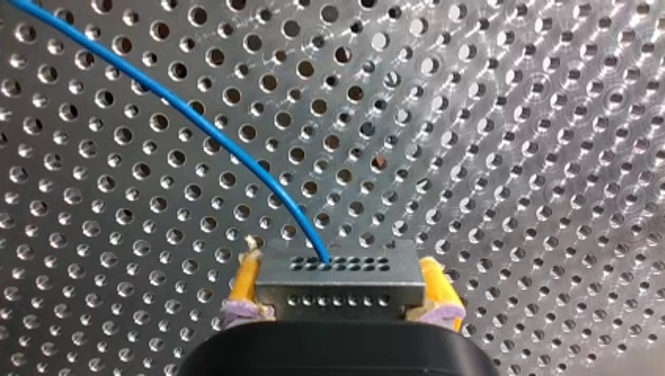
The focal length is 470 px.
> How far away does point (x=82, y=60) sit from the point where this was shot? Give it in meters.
0.236m.
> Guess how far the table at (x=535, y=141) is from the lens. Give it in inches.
10.2in.
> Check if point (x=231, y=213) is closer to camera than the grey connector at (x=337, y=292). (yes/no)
No.
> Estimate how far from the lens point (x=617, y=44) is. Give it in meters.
0.244m.
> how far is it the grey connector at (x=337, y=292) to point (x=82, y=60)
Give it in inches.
7.7in.
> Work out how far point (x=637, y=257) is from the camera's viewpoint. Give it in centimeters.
28.8cm.
